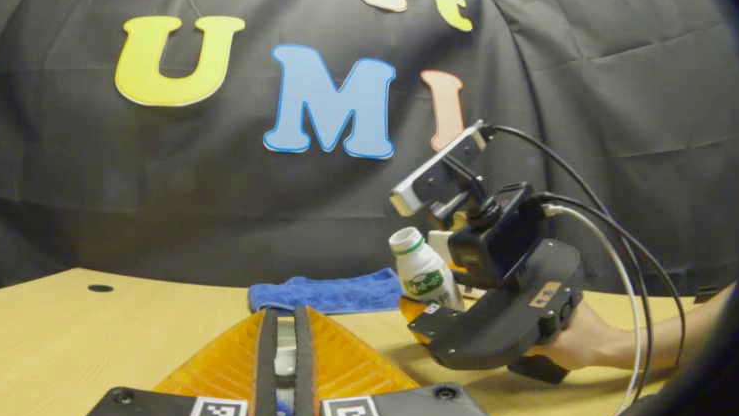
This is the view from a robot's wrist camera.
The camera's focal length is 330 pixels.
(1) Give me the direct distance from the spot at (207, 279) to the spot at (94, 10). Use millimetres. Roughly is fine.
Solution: Around 943 millimeters.
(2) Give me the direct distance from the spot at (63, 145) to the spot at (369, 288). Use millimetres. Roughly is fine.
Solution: Around 819 millimeters.
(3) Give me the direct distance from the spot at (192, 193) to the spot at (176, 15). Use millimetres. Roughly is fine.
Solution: Around 582 millimeters.
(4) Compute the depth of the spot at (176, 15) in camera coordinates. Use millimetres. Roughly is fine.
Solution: Roughly 615 millimeters.
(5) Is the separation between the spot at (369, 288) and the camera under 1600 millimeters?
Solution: Yes.
